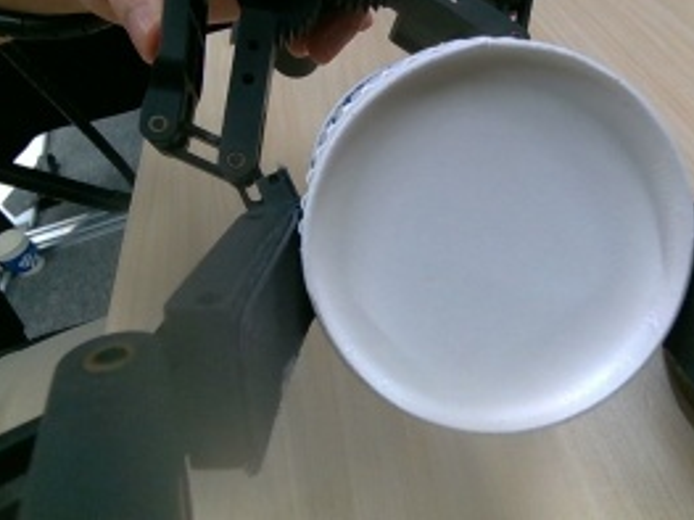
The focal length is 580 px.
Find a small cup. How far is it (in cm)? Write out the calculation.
Location: (14, 249)
Endpoints: (0, 236), (30, 273)
Size in pixels = sqrt((30 - 0)^2 + (273 - 236)^2) = 48 px
Physical size: about 10.7 cm
Distance = focal length * physical size / size in pixels = 580 * 10.7 / 48 = 129.3 cm
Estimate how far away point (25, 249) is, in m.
1.292
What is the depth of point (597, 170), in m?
0.086
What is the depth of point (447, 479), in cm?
20.2
